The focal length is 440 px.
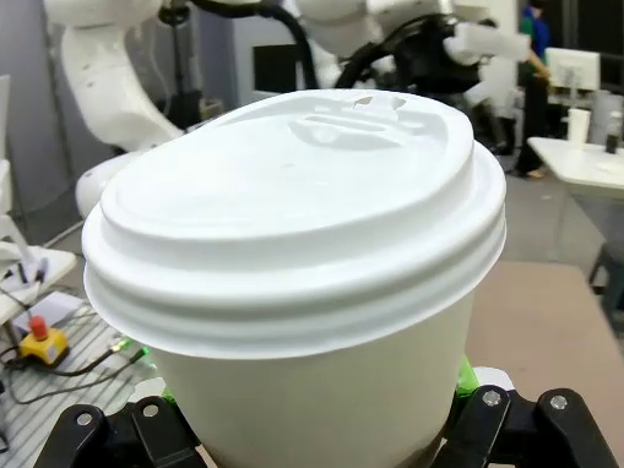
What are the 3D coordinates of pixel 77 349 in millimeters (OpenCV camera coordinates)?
(-488, 247, 825)

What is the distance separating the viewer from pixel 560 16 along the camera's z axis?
4930 mm

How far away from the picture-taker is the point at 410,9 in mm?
379

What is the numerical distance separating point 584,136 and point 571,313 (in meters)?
1.302

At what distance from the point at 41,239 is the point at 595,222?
15.026 feet

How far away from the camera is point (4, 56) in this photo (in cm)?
268.2

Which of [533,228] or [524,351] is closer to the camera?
[524,351]

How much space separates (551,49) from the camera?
3.943m

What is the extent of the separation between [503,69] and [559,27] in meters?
1.127

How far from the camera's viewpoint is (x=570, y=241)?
2.896 metres

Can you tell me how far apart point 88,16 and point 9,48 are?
10.336 ft

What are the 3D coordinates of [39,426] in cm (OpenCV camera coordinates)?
(-47.2, 34.4, 62.6)

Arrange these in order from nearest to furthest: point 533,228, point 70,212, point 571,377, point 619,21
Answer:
point 571,377 → point 533,228 → point 70,212 → point 619,21

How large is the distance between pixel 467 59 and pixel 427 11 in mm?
61

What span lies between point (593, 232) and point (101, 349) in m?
3.446

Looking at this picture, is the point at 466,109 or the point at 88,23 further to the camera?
the point at 88,23

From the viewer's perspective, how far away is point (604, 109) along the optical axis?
378.1cm

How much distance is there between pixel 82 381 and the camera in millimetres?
742

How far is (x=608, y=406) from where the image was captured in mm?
456

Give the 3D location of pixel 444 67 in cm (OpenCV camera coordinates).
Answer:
(12.6, -15.5, 38.8)

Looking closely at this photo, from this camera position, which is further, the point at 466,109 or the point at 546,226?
the point at 546,226

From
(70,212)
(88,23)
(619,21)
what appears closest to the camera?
(88,23)

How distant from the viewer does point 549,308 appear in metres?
0.672
